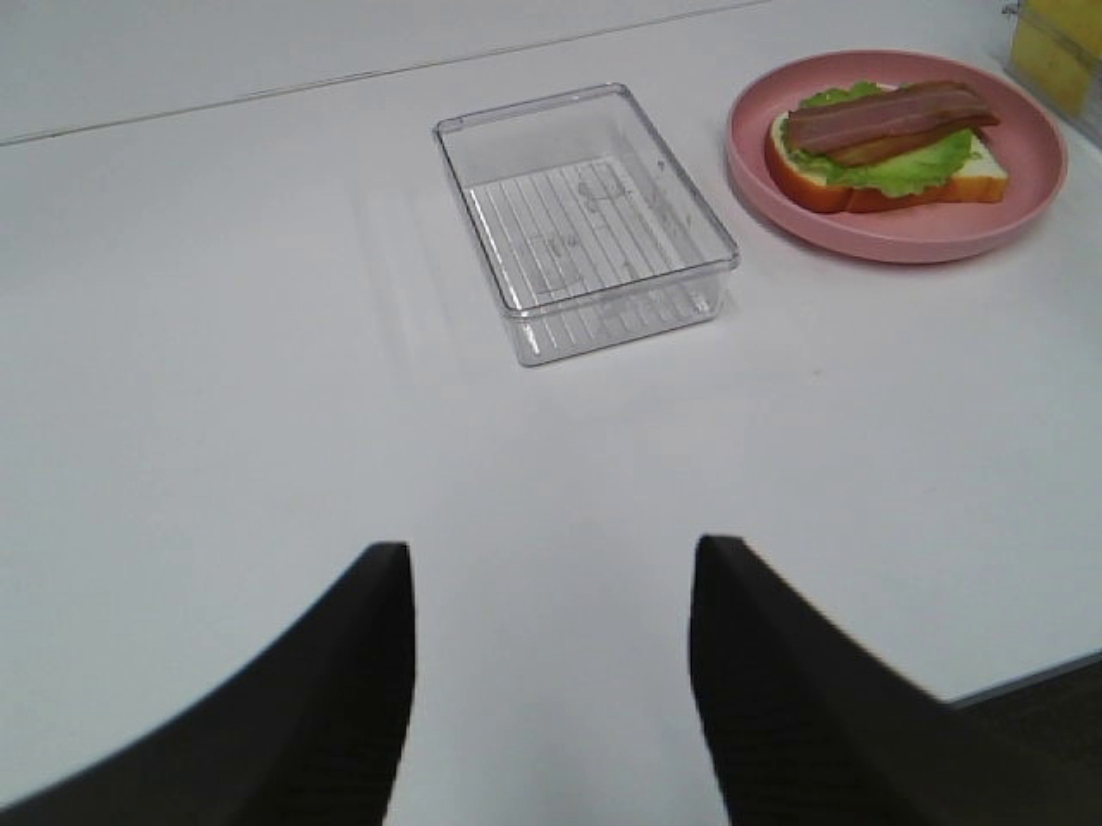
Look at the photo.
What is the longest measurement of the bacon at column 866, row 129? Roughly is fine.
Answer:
around 5 inches
